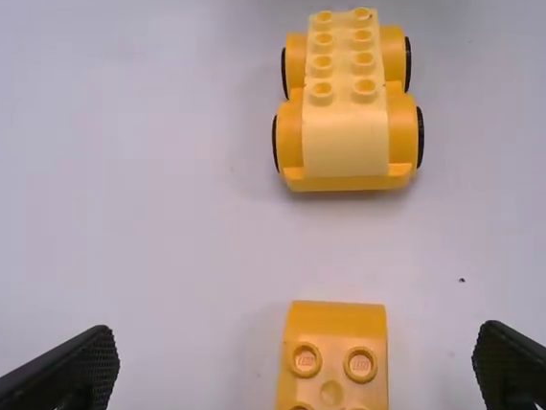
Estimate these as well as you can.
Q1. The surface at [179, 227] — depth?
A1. 16.9 cm

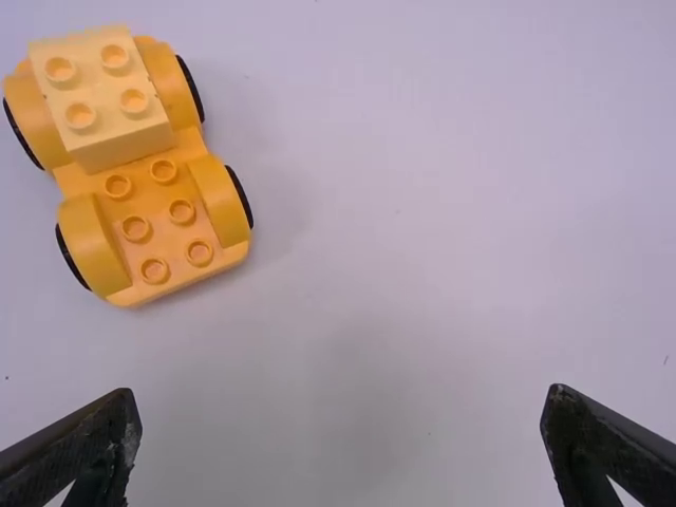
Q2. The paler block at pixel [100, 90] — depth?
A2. 13.0 cm

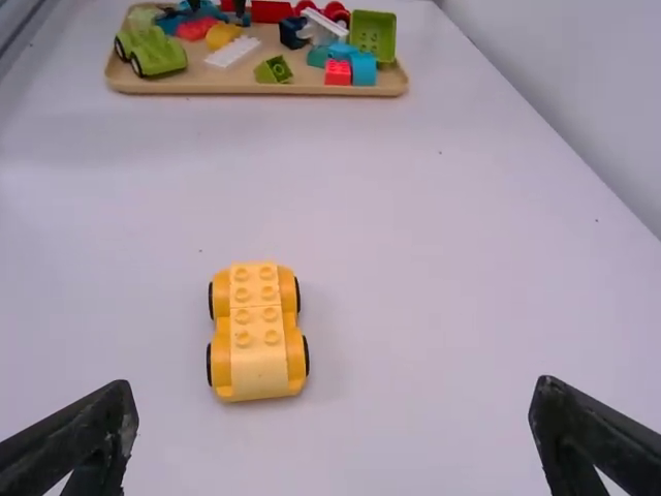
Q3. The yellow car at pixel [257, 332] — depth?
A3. 23.8 cm

